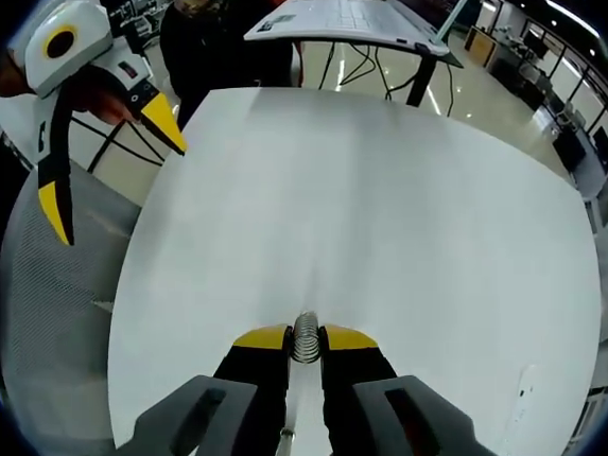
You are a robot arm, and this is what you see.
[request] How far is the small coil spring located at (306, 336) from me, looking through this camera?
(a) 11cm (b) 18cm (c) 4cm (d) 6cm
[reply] (a) 11cm
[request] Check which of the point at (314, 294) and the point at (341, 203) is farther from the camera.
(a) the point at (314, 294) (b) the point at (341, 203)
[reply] (b) the point at (341, 203)
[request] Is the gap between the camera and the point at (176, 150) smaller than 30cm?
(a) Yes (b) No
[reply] (a) Yes
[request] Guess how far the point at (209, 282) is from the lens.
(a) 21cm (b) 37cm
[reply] (a) 21cm
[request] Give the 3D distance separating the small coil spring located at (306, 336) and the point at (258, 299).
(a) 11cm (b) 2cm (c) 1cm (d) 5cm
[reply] (a) 11cm
